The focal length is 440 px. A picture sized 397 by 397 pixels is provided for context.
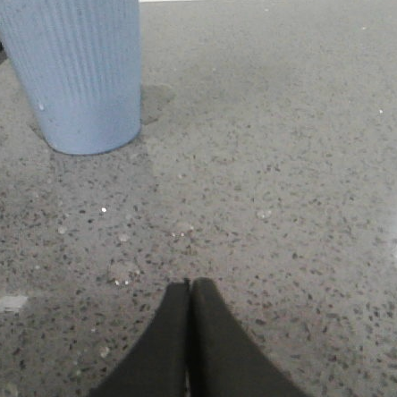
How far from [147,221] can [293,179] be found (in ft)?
0.26

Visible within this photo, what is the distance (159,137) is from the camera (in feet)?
0.87

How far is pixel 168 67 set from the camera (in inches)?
13.93

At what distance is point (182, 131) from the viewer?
270 mm

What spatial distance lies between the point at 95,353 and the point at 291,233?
0.10 meters

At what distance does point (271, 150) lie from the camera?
0.823ft

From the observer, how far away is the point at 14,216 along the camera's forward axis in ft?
0.69

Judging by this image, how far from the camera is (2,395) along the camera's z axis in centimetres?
14.0

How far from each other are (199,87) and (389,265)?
7.56 inches

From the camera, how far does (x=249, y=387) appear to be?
66 millimetres

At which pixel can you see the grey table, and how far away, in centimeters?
(307, 168), 23.7 centimeters

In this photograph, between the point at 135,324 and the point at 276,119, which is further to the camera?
the point at 276,119

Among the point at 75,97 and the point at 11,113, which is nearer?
the point at 75,97

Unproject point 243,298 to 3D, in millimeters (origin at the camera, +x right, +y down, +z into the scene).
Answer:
(17, 38, 170)

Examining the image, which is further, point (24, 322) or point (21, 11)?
point (21, 11)

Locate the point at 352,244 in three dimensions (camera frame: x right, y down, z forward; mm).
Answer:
(66, 20, 192)

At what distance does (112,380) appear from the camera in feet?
0.22

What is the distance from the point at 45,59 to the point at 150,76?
0.14 meters
